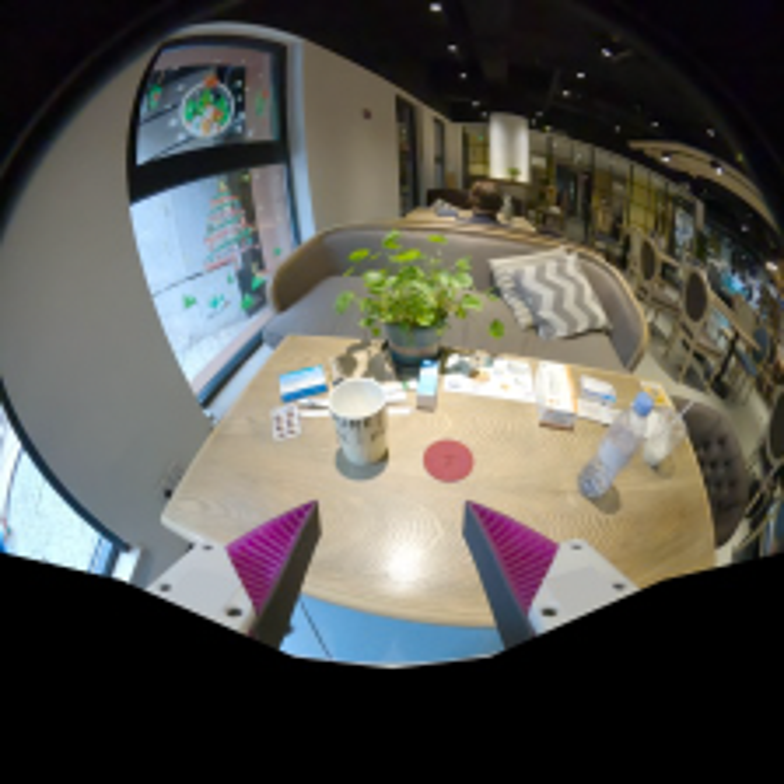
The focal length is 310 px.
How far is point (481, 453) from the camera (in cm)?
53.1
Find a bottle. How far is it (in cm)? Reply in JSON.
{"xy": [624, 435], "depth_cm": 34.5}
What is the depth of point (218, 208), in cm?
104.8
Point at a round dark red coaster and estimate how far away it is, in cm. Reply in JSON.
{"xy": [446, 460], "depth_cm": 52.2}
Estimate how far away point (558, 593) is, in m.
0.065
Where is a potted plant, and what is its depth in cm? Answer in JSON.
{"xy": [411, 306], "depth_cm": 60.7}
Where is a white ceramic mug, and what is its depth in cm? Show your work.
Location: (365, 397)
Edge pixels: (358, 379), (358, 463)
Apparent size = 463 − 379 = 84 px
True size ≈ 14.1 cm
Depth = focal length × true size / apparent size = 310 × 14.1 / 84 = 52.0 cm
